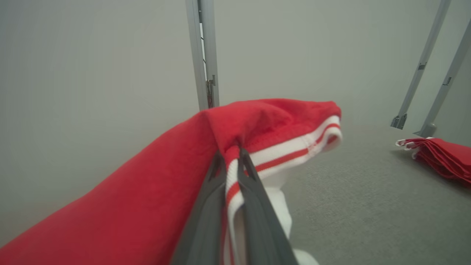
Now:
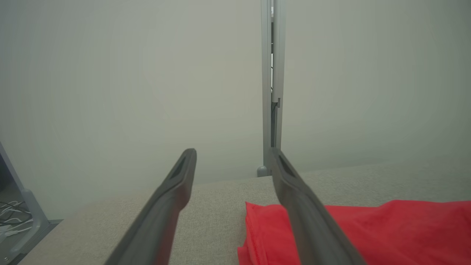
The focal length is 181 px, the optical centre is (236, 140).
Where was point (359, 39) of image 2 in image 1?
[292, 11]
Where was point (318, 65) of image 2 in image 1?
[252, 38]
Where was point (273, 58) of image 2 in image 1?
[202, 28]
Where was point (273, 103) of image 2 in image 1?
[208, 80]
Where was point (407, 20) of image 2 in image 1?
out of view
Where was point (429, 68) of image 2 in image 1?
[354, 44]
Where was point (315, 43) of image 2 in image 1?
[247, 13]
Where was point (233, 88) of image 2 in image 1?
[159, 64]
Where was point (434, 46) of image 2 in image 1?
[359, 22]
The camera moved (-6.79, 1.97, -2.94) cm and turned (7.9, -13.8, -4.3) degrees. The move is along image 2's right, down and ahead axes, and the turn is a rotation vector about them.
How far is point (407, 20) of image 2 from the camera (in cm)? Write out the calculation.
Same point in image 1: out of view, so can't triangulate
Depth by eye: about 56.8 cm
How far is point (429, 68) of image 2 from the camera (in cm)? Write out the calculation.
Same point in image 1: (354, 44)
Lens distortion: too large to triangulate
Depth by eye: about 62.7 cm
